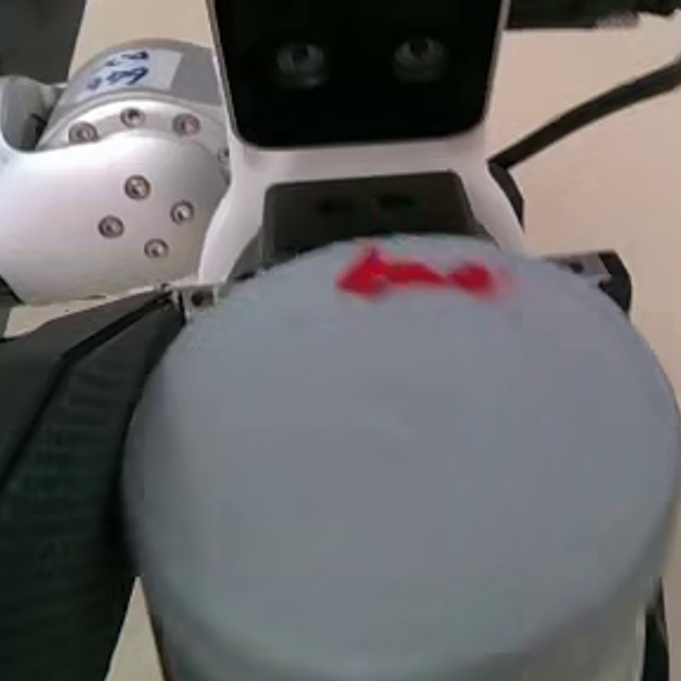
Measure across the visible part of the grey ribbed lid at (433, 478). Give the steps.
Actual size ≈ 4.5 cm
Opposite edges: (126, 478), (679, 478)
Size in pixels = 679 - 126 = 553 px
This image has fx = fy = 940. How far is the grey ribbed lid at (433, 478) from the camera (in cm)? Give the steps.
Depth = focal length * actual size / size in pixels = 940 * 4.5 / 553 = 7.6 cm
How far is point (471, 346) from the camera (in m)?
0.08
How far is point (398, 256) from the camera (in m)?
0.09
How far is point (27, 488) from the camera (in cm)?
6.4
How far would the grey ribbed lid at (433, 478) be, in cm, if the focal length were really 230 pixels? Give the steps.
Depth = focal length * actual size / size in pixels = 230 * 4.5 / 553 = 1.9 cm
